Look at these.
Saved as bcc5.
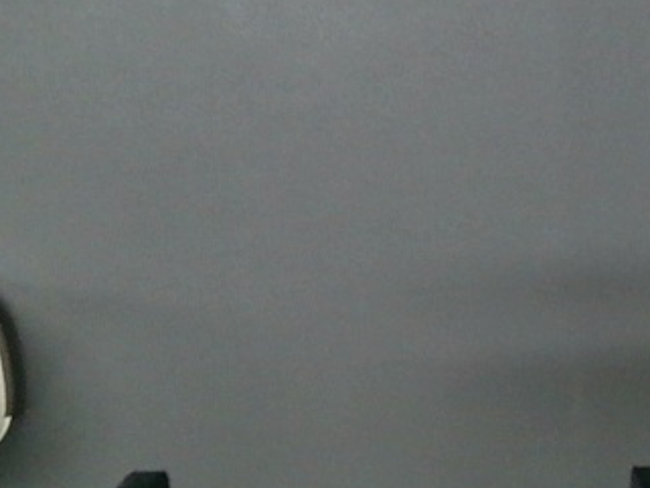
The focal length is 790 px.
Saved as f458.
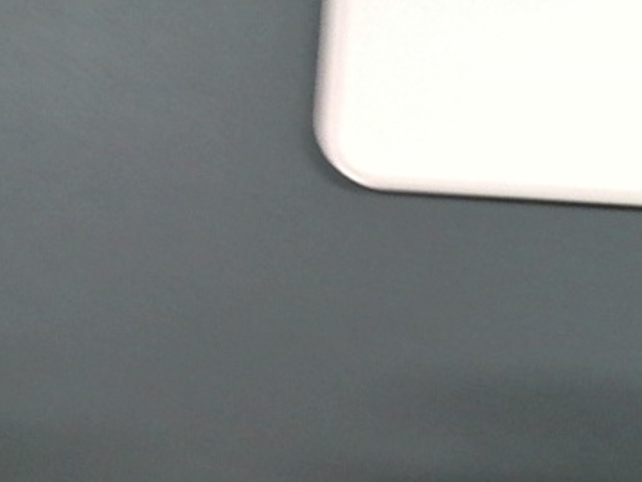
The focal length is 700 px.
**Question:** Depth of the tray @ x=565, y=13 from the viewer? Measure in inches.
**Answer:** Looks like 15.9 inches.

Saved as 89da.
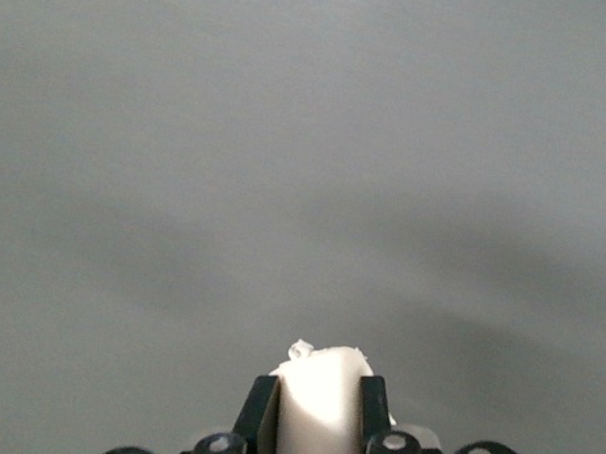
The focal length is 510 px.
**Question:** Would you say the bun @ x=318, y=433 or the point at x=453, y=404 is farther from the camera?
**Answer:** The point at x=453, y=404 is the farther one.

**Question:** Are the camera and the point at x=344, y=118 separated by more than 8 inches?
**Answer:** yes

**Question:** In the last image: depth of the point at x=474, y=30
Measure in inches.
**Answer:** Close to 10.8 inches.

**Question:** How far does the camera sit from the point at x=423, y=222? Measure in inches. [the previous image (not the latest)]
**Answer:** Somewhere near 16.3 inches.

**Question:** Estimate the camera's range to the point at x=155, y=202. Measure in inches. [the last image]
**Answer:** I'd estimate 13.4 inches.

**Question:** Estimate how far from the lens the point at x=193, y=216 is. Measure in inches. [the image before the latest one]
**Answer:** 16.4 inches.

